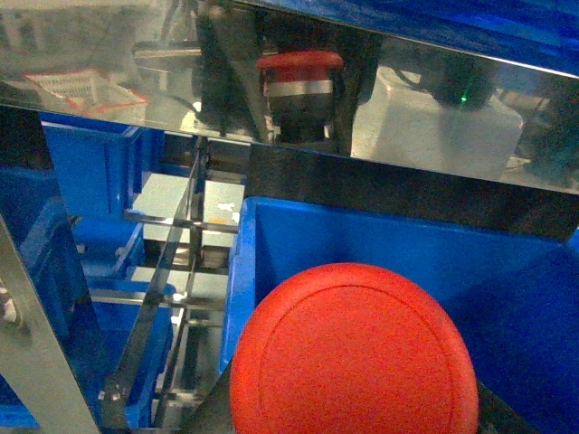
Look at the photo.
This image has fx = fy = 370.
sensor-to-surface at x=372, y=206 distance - 47.6 cm
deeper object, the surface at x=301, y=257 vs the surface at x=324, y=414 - the surface at x=301, y=257
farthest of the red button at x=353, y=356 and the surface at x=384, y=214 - the surface at x=384, y=214
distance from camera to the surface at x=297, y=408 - 6.1 cm
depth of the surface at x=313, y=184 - 45.3 cm
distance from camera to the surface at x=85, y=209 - 64.1 cm
